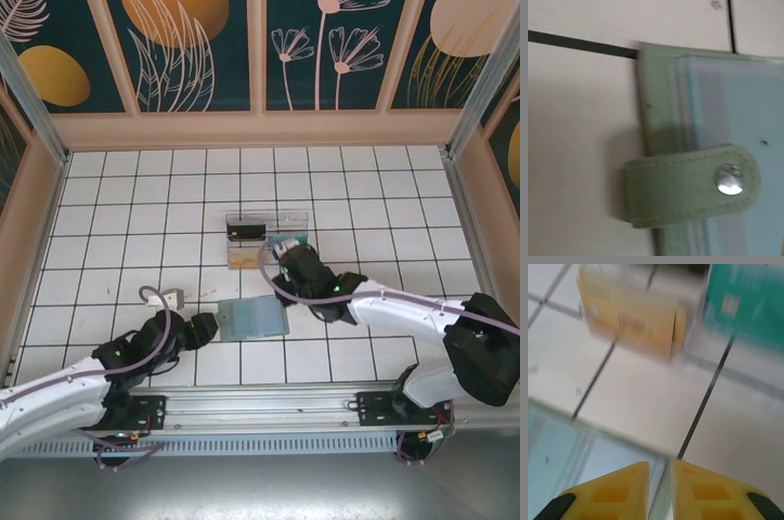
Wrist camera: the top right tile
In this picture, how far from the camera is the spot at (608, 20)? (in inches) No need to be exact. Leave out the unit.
6
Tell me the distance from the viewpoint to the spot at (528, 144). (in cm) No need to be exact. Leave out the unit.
13
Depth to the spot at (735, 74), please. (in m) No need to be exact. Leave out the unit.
0.18
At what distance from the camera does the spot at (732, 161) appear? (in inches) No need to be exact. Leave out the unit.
6
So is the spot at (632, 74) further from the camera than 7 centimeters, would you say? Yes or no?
yes
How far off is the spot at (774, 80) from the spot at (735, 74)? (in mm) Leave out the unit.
24
